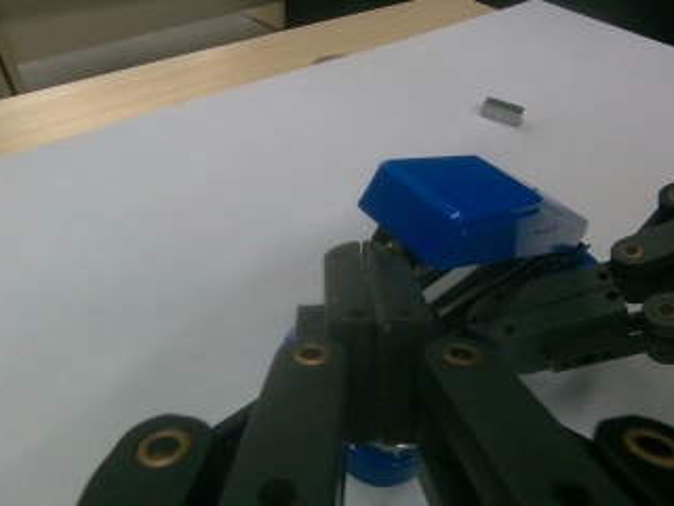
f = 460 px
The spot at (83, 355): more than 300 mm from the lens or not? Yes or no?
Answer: no
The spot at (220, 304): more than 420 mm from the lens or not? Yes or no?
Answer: no
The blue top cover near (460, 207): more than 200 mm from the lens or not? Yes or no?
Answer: no
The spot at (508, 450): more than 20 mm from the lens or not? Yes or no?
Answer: yes
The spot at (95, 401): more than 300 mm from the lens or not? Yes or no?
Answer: no
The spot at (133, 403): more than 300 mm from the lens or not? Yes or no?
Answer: no
